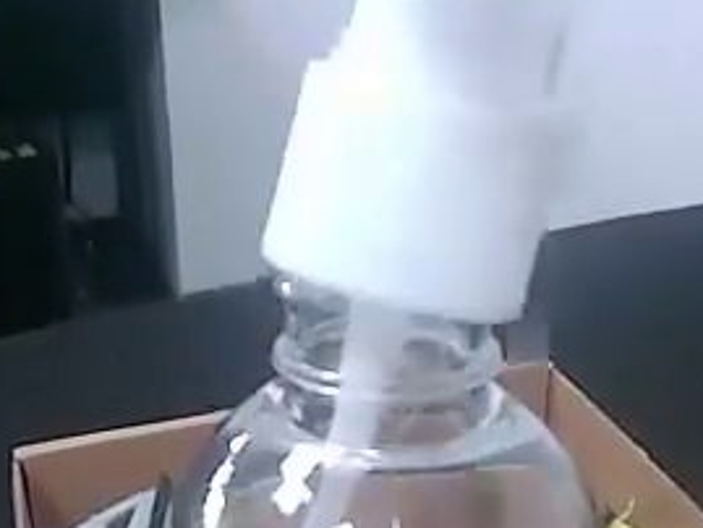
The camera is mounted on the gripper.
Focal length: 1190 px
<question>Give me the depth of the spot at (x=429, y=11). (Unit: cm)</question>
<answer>That's 8.9 cm.</answer>
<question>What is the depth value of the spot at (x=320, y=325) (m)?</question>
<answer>0.099 m, roughly.</answer>
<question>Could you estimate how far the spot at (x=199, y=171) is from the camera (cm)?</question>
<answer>The spot at (x=199, y=171) sits about 170.7 cm away.</answer>
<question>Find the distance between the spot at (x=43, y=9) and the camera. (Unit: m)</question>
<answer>That's 1.559 m.</answer>
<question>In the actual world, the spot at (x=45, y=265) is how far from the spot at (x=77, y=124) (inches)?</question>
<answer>roughly 7.9 in</answer>
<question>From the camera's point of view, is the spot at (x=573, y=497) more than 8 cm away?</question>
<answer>Yep</answer>
